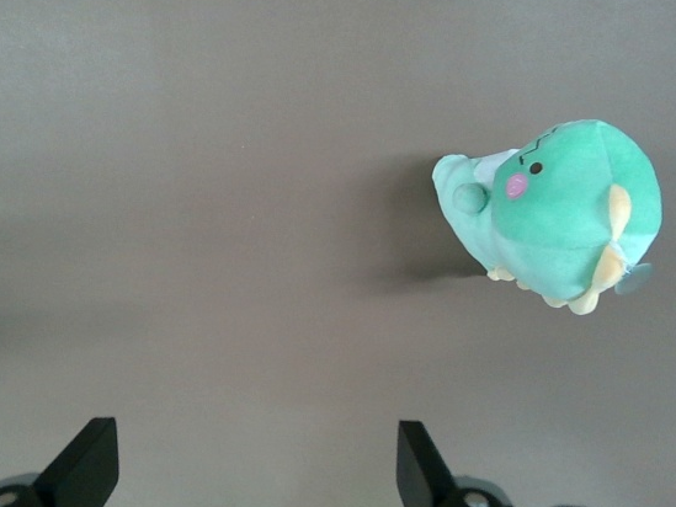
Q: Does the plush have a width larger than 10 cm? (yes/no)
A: yes
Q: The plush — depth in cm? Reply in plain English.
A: Measured from the camera, the plush is 30.7 cm away.
